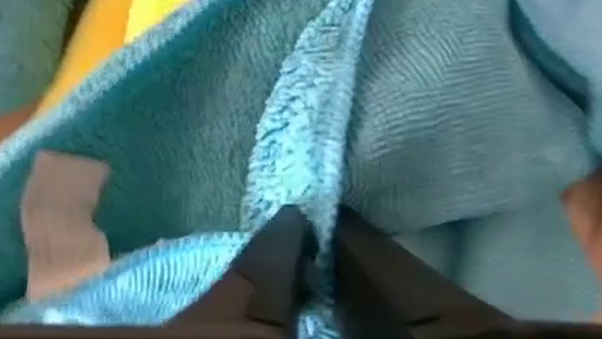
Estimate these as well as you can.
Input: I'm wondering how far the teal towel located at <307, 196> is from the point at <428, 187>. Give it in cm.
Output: 3.1 centimetres
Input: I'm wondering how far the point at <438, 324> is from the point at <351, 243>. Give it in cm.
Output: 2.7 centimetres
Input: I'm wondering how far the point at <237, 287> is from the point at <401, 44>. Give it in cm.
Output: 7.7 centimetres
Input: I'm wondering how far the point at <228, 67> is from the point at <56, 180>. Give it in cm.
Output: 5.3 centimetres
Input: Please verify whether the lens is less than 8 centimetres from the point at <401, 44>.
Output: no
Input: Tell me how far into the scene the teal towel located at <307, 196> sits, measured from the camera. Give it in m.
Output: 0.104 metres
